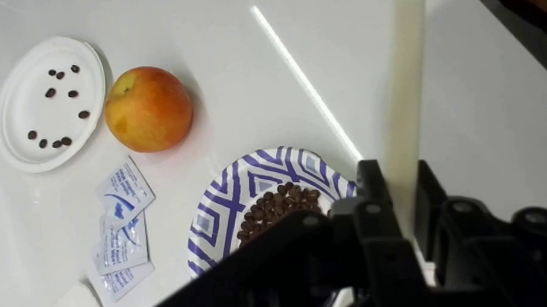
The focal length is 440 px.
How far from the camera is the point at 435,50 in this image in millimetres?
354

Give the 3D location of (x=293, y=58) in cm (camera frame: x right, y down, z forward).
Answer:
(1.9, -8.8, 40.7)

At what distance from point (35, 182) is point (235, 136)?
24.9cm

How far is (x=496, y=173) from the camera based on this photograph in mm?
316

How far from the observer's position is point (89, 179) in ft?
1.577

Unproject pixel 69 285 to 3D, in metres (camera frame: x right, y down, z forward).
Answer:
(-0.200, 0.130, 0.462)

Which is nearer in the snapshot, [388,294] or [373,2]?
[388,294]

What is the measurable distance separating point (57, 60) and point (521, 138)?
496 millimetres

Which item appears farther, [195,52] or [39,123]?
[39,123]

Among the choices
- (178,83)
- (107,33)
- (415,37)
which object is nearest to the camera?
(415,37)

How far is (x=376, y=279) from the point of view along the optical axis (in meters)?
0.090

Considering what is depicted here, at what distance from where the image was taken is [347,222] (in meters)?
0.129

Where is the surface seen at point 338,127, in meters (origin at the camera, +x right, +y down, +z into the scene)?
(0.056, -0.022, 0.374)

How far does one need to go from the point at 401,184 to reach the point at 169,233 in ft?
1.034

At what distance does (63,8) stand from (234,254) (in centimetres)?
54.9

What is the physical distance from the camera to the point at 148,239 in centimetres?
43.5

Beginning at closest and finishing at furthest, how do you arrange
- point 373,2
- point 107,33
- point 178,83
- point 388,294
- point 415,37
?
point 388,294 → point 415,37 → point 373,2 → point 178,83 → point 107,33

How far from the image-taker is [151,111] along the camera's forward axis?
0.390 meters

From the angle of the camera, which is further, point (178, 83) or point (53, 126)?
point (53, 126)

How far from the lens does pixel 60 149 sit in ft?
1.659

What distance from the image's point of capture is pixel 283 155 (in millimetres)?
355

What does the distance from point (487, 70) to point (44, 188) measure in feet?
1.510

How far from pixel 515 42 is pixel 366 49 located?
119 mm
